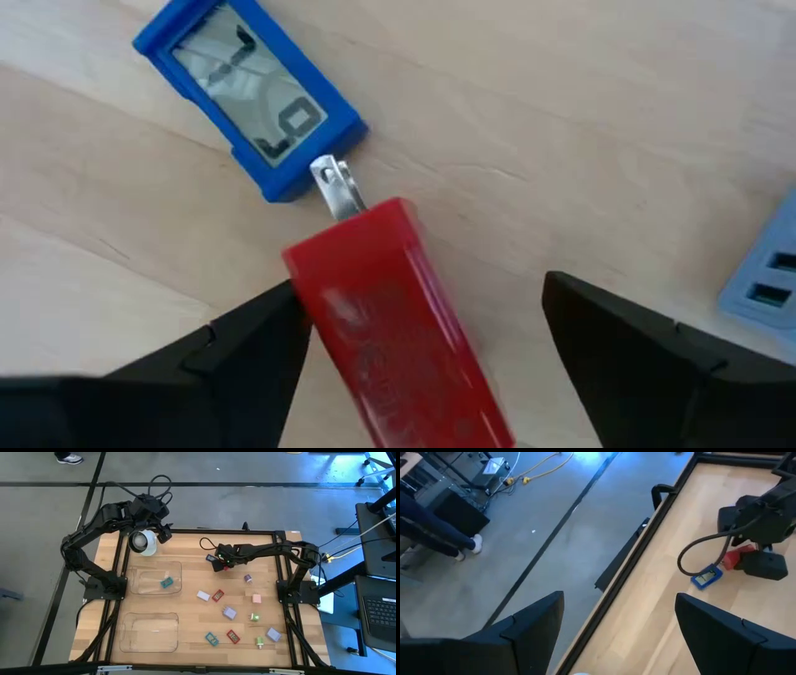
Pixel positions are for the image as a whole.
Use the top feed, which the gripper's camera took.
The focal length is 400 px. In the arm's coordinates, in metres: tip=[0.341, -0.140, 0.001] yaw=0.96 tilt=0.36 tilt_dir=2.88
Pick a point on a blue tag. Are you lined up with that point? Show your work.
Blue tag: at (246, 93)
Where the gripper would land: (435, 291)
Offset right in the image ≈ -0.055 m
Offset up in the image ≈ 0.056 m
Image right, in the arm's axes = (cos(yaw), sin(yaw)) = (cos(0.96), sin(0.96)) = (0.574, 0.819)
Image up, in the arm's axes = (-sin(yaw), cos(yaw)) = (-0.819, 0.574)
Move = offset right × image right + offset up × image up = -0.055 × (0.574, 0.819) + 0.056 × (-0.819, 0.574) = (-0.077, -0.013) m
Goal = tip + move = (0.341, -0.140) + (-0.077, -0.013) = (0.264, -0.153) m
Distance to move = √((-0.077)² + (-0.013)²) = 0.078 m
Lined up (within 0.02 m)? 0.078 ≥ 0.02, so no
